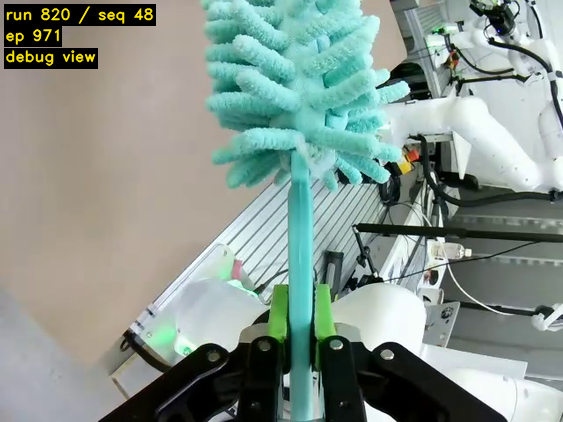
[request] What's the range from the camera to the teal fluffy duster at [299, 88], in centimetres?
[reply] 11.2 cm
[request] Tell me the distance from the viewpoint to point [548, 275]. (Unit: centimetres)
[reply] 226.4 cm
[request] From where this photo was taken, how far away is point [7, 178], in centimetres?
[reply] 23.4 cm
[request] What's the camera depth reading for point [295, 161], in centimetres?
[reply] 11.6 cm
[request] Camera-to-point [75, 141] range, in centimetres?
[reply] 28.8 cm
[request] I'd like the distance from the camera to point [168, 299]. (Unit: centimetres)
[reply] 52.2 cm
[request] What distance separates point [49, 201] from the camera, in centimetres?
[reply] 27.3 cm
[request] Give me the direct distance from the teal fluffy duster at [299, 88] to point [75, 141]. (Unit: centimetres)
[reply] 29.1 cm
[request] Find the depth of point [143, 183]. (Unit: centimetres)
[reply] 35.5 cm
